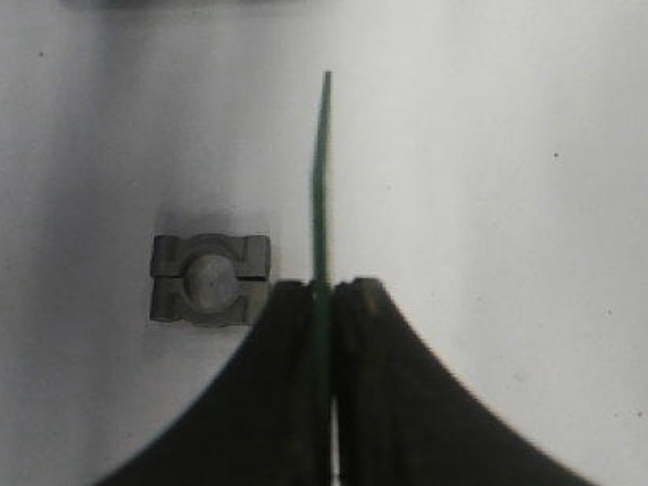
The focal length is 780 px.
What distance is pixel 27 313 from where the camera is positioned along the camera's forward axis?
0.359 metres

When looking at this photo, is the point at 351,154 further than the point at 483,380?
Yes

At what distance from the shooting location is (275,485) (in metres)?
0.069

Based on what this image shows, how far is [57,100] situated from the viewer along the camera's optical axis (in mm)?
383

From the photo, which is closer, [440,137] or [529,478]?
[529,478]

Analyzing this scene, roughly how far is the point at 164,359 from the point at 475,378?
0.134 meters

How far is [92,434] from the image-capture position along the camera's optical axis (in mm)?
346

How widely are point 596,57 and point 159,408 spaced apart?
0.839 feet

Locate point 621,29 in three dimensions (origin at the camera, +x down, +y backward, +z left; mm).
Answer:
(-102, -367, -143)

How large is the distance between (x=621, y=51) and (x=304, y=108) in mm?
154

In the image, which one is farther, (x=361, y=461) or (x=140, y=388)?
(x=140, y=388)

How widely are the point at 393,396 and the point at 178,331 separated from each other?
27.4cm

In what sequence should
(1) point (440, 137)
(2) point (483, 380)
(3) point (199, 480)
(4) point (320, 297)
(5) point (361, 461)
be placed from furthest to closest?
(1) point (440, 137) > (2) point (483, 380) > (4) point (320, 297) > (5) point (361, 461) > (3) point (199, 480)

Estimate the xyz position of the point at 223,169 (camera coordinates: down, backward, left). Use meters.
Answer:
(-0.035, -0.368, 0.048)

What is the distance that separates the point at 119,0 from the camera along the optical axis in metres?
0.392

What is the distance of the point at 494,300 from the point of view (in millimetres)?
344

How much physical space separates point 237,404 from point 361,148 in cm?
28.6

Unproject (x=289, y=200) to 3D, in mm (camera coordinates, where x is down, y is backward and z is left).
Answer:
(-19, -361, 16)

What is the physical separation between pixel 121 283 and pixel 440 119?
166 mm

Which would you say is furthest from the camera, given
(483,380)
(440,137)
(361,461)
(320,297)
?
(440,137)

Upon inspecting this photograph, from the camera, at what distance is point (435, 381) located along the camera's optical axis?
0.092 m

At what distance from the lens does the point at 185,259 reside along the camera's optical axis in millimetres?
348

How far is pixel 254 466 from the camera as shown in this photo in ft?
0.238
